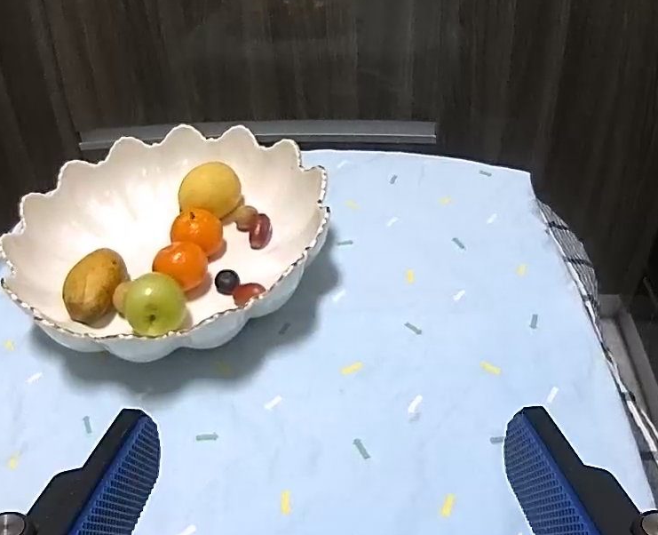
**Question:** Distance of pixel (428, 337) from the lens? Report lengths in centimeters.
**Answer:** Its depth is about 40.4 cm.

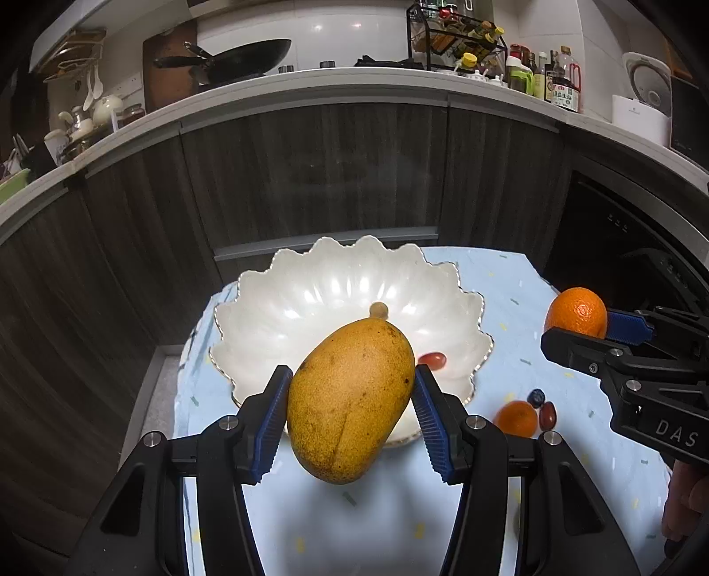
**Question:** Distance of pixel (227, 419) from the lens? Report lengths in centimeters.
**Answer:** Its depth is about 7.5 cm.

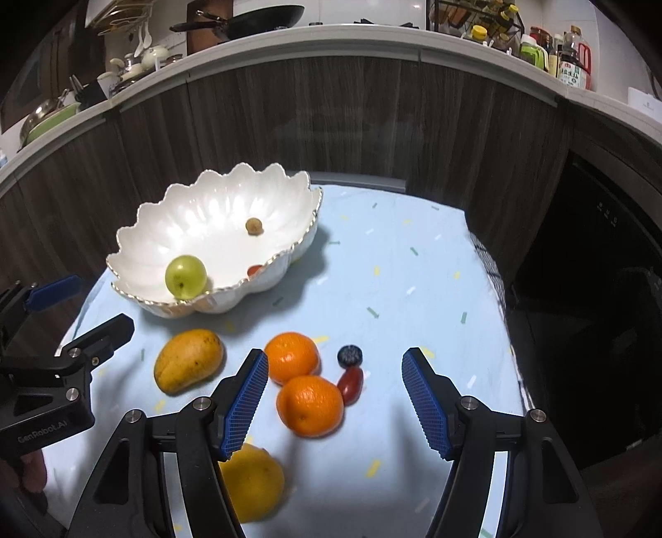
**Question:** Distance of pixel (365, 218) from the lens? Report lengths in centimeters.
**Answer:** Its depth is about 36.6 cm.

